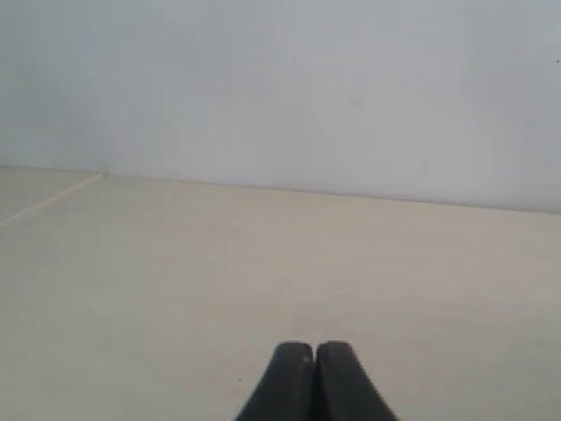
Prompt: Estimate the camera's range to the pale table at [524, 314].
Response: Roughly 55.0 cm.

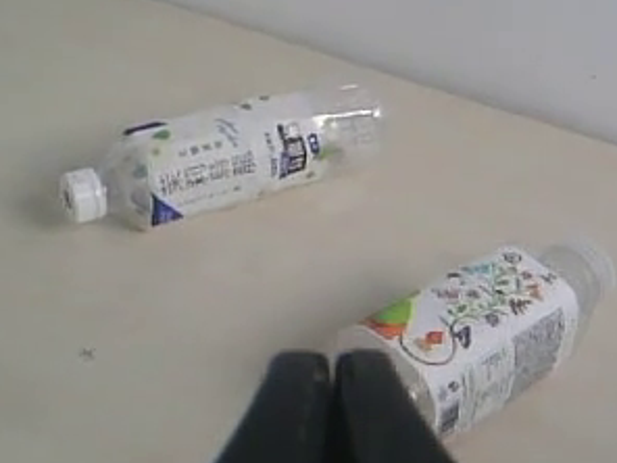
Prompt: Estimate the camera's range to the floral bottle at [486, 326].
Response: Roughly 49.8 cm.

